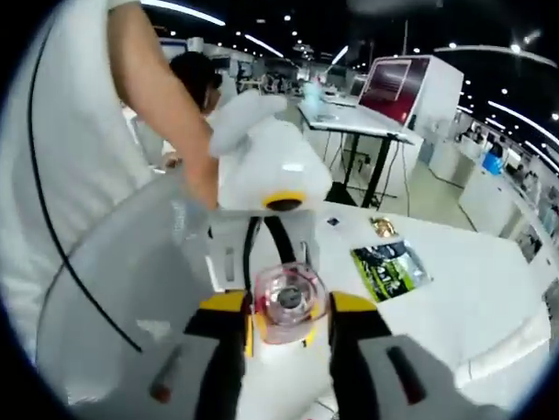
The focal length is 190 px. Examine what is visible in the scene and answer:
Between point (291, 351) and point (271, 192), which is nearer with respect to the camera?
point (271, 192)

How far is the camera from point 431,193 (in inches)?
85.19

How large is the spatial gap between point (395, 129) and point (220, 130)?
46.8cm

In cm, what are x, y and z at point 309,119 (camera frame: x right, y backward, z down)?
(7.0, -41.6, -21.5)

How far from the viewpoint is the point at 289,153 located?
102 millimetres

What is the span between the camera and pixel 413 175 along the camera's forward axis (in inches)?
100.66

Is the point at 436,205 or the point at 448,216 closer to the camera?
the point at 448,216

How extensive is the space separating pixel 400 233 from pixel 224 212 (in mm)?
397

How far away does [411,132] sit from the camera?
1.547 m

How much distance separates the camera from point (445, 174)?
2.552 metres

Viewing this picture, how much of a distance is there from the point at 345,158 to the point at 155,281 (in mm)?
2039

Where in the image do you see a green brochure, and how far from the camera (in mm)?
(388,266), 304 mm

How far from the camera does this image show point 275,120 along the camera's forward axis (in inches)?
4.33

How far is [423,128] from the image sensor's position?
3.134 m

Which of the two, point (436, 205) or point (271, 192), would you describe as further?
point (436, 205)

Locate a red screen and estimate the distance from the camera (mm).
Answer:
(396,85), 393 mm

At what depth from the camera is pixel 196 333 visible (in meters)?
0.063

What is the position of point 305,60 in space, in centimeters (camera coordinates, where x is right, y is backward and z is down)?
(66.2, -407.0, -409.2)

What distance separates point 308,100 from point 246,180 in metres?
0.611
